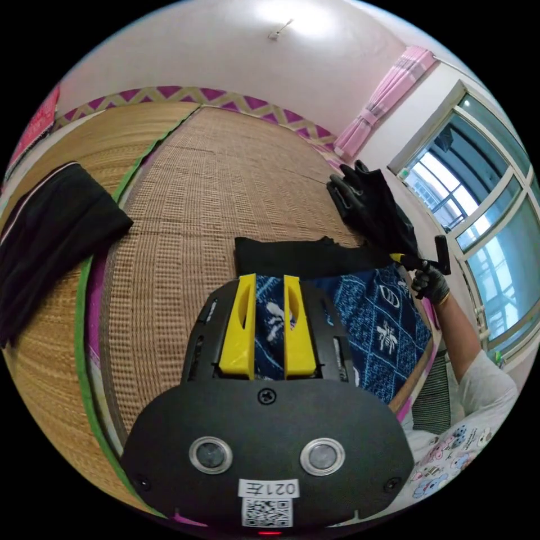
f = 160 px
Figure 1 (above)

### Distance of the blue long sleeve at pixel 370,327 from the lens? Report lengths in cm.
24.8

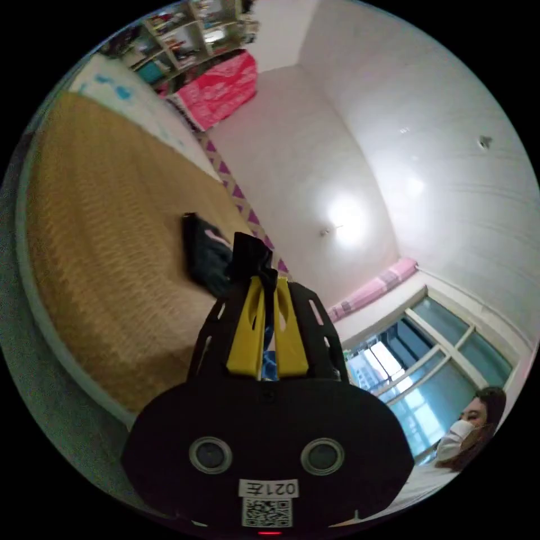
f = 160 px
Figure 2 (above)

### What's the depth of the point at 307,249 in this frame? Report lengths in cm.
211.7

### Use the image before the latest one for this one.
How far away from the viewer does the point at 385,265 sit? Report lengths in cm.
39.9

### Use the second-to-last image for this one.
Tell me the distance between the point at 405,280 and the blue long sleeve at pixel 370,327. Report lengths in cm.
38.6

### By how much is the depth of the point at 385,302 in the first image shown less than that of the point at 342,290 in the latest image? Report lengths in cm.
200.2

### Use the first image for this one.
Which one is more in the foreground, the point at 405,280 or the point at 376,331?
point at 376,331

